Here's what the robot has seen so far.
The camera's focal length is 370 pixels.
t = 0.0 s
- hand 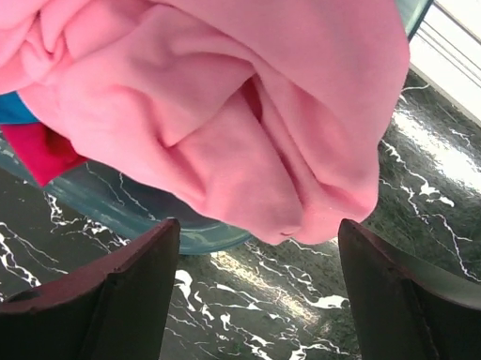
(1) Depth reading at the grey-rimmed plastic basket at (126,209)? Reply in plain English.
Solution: The distance between the camera and the grey-rimmed plastic basket at (126,209) comes out to 0.224 m.
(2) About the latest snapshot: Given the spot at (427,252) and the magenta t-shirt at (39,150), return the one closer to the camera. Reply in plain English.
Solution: Measured from the camera, the closer of the spot at (427,252) and the magenta t-shirt at (39,150) is the magenta t-shirt at (39,150).
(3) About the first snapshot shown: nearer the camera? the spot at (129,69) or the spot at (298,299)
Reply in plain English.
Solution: Out of the spot at (129,69) and the spot at (298,299), closest to the camera is the spot at (129,69).
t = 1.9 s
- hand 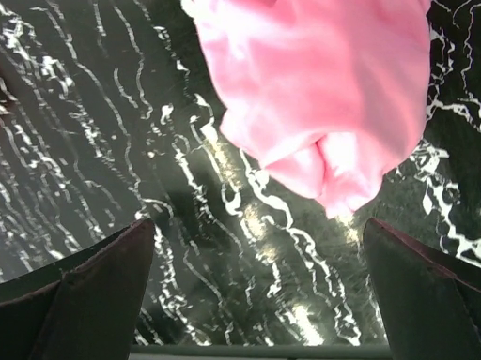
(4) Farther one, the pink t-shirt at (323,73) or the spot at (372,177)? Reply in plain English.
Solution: When the pink t-shirt at (323,73) and the spot at (372,177) are compared by camera distance, the farther is the spot at (372,177).
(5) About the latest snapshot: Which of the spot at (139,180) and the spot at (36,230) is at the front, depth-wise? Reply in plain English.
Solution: Of the two, the spot at (139,180) and the spot at (36,230), the one nearest the camera is the spot at (139,180).
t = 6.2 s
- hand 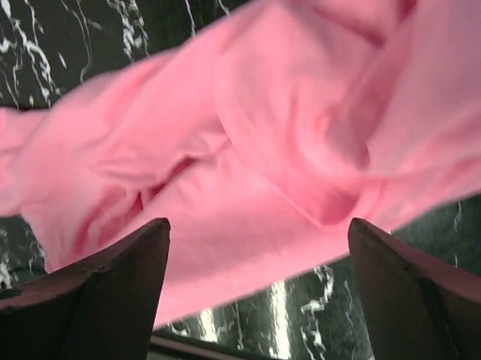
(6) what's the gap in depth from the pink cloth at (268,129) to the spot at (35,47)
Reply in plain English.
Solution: From the camera, the spot at (35,47) is more distant than the pink cloth at (268,129) by 0.076 m.
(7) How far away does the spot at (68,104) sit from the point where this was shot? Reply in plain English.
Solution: Looking through the camera, the spot at (68,104) is about 0.300 m away.
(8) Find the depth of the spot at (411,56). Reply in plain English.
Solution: As far as I can tell, the spot at (411,56) is 0.169 m from the camera.
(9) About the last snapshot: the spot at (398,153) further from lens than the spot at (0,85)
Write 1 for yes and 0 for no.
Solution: 0
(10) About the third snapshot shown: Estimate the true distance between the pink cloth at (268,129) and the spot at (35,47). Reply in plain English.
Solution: In the real scene, the pink cloth at (268,129) and the spot at (35,47) are separated by 0.215 m, point to point.
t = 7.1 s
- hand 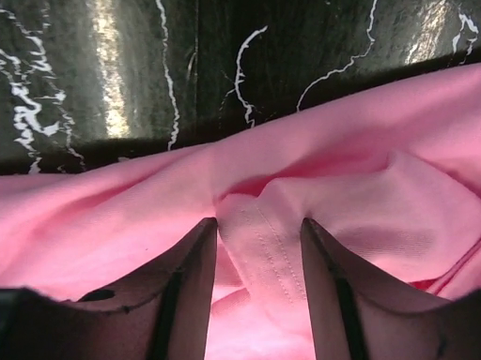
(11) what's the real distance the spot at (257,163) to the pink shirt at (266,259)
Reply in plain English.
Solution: As the crow flies, the spot at (257,163) to the pink shirt at (266,259) is 0.038 m.
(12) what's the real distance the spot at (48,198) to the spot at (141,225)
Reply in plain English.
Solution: The distance separating the spot at (48,198) and the spot at (141,225) is roughly 0.035 m.
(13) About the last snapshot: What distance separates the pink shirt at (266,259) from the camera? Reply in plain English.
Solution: The pink shirt at (266,259) sits 0.141 m from the camera.
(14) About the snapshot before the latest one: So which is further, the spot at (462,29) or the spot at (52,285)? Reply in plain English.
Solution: Between the spot at (462,29) and the spot at (52,285), the more distant from the lens is the spot at (462,29).
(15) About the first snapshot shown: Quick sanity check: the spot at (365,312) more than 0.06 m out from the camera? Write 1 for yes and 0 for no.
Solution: 1
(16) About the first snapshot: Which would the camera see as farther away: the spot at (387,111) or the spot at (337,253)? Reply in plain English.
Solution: Between the spot at (387,111) and the spot at (337,253), the more distant from the lens is the spot at (337,253).
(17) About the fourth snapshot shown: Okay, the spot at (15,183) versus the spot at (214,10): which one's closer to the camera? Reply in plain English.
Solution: In the depth comparison of the spot at (15,183) and the spot at (214,10), the closer one is the spot at (214,10).
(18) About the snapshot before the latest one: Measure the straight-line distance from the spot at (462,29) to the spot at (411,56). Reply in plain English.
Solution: The spot at (462,29) and the spot at (411,56) are 0.024 m apart.
